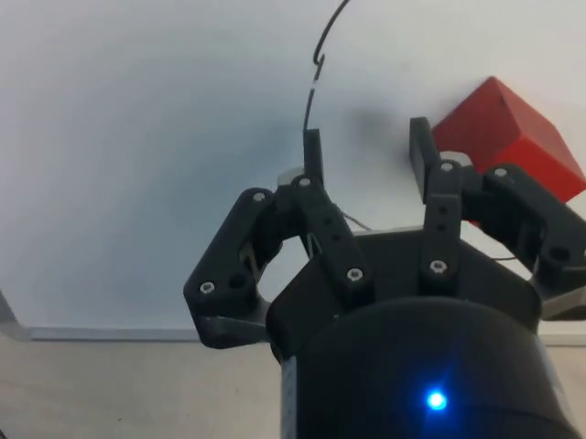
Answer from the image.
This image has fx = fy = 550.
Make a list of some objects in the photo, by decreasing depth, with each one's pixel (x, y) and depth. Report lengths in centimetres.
thin black wire: [319, 59], 26.7 cm
red block: [494, 126], 25.4 cm

